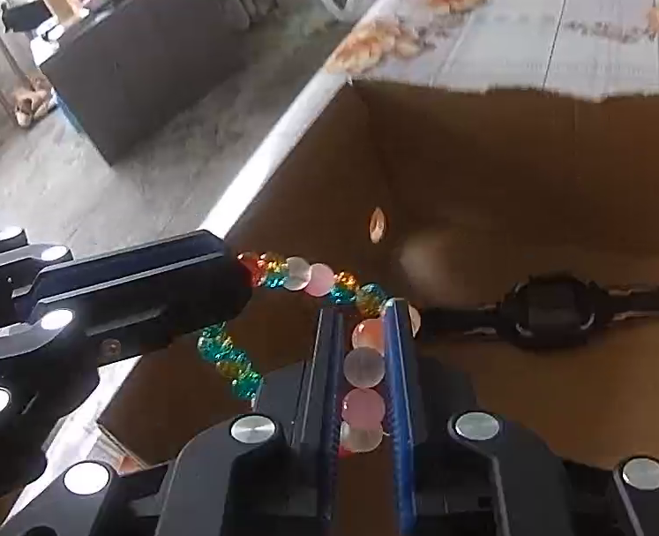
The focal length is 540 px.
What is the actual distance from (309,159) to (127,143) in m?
1.459

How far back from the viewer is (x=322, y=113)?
0.271 metres

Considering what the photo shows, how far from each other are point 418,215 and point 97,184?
4.701 ft

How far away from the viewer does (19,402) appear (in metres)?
0.094

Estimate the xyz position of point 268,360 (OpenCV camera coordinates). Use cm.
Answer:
(-3.0, 4.6, 26.7)

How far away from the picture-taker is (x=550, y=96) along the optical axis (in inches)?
8.53

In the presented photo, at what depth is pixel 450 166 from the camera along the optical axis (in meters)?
0.285

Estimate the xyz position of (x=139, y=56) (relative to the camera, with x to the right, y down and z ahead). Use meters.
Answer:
(-0.564, -0.601, 1.433)

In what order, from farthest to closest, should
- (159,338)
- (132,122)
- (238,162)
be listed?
1. (132,122)
2. (238,162)
3. (159,338)

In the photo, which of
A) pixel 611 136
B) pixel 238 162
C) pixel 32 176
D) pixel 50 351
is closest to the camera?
pixel 50 351

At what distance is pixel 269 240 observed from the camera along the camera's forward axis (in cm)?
25.4

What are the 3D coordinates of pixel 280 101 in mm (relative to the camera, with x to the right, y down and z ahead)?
(-141, -458, 1459)

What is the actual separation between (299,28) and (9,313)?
1.773 meters

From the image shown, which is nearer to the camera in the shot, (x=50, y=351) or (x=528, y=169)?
(x=50, y=351)

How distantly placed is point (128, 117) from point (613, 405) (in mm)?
1563

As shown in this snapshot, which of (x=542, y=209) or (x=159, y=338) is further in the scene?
(x=542, y=209)

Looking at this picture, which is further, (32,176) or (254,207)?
(32,176)

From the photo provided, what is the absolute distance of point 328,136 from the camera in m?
0.275

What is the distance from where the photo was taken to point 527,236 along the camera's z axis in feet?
0.976

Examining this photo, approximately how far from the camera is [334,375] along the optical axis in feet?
0.344

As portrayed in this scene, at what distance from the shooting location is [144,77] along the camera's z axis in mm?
1479

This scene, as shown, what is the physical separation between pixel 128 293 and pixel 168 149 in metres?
1.481

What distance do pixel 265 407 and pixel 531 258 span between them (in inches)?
9.59
